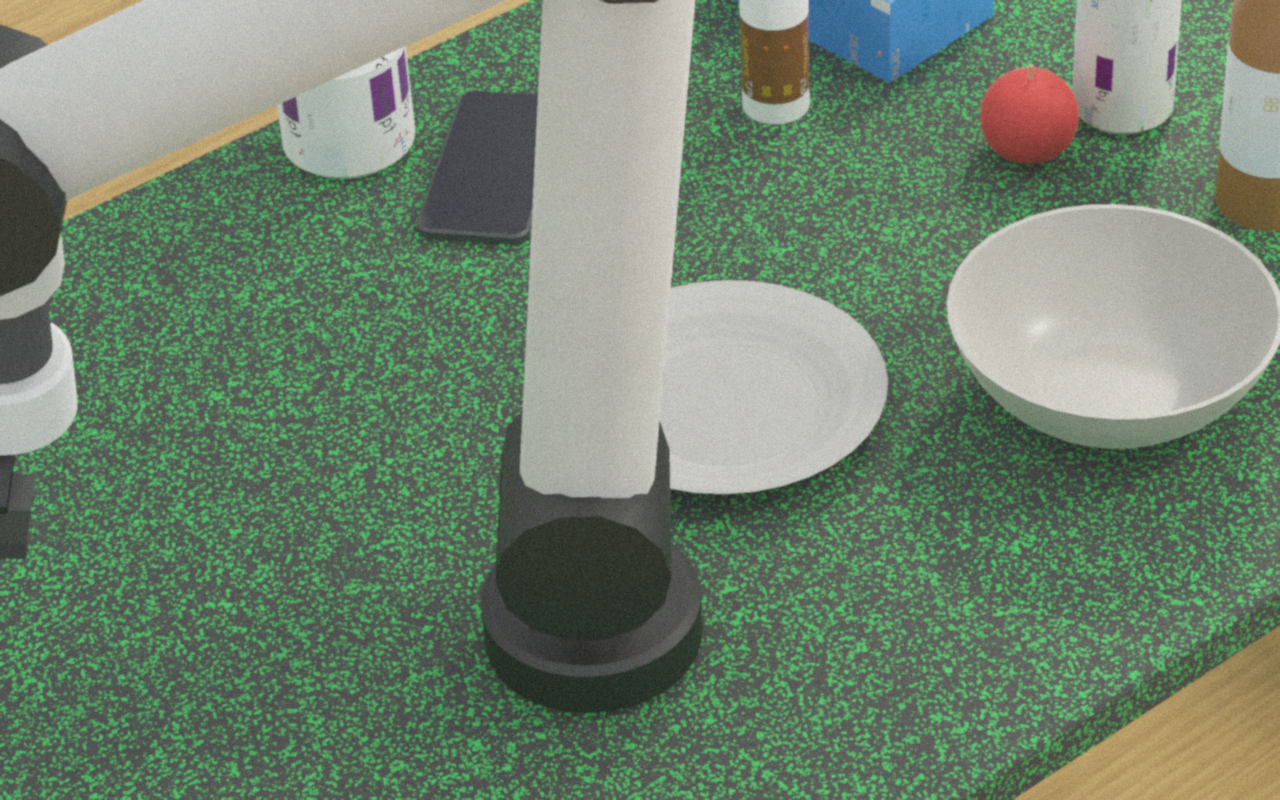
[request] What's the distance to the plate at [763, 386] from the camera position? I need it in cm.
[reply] about 190 cm
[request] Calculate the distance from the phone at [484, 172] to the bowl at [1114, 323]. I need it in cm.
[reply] about 40 cm
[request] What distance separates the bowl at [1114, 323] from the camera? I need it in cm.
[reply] about 193 cm
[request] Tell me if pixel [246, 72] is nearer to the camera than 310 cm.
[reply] yes
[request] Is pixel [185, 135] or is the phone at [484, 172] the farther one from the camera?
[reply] the phone at [484, 172]
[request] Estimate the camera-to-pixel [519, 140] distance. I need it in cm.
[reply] about 208 cm
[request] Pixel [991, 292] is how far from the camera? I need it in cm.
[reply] about 191 cm
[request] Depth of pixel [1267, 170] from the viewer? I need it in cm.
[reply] about 197 cm
